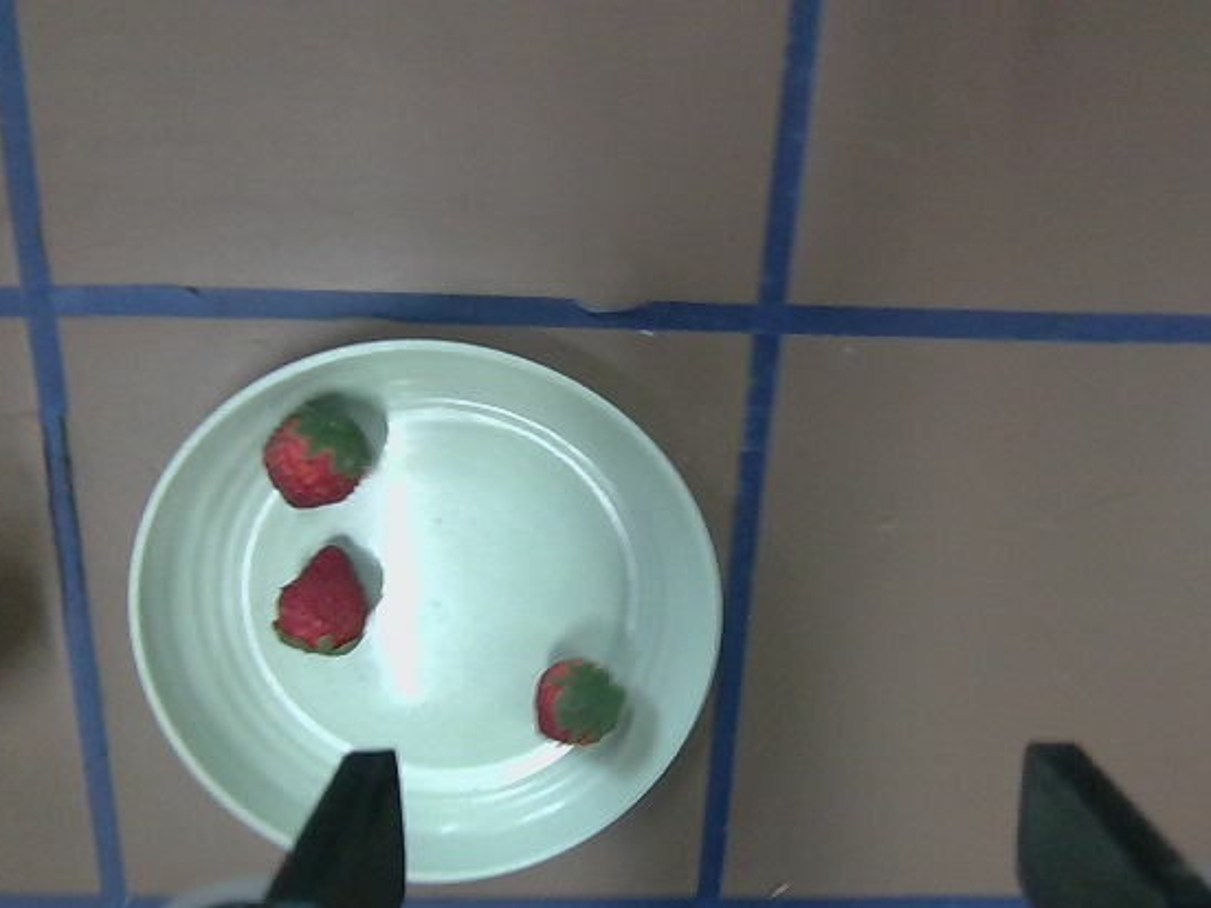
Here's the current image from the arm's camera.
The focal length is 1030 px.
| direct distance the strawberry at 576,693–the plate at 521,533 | 5.8 centimeters |
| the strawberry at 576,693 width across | 3.1 centimeters |
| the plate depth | 35.4 centimeters |
